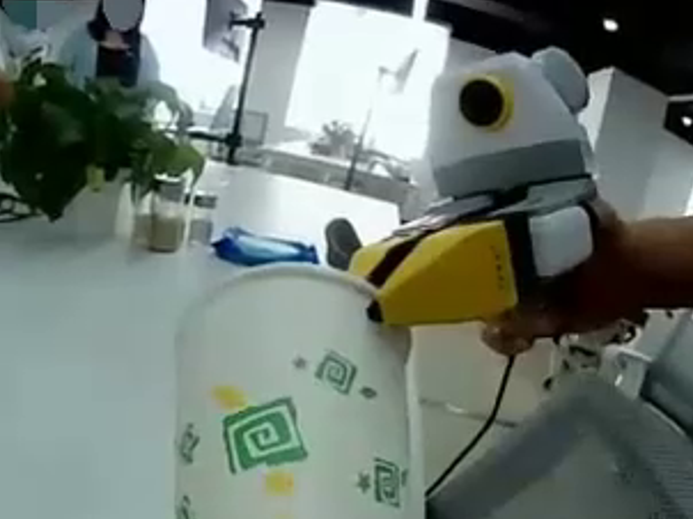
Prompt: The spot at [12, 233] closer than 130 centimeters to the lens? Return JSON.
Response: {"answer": true}

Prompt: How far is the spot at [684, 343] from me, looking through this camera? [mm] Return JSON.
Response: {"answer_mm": 1687}

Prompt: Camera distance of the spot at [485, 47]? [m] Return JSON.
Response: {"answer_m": 5.264}

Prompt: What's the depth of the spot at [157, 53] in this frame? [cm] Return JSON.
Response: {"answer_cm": 221.2}

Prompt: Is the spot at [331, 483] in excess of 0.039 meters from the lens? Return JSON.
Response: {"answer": true}

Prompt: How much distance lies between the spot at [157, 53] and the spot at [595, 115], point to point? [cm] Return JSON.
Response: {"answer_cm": 410.6}

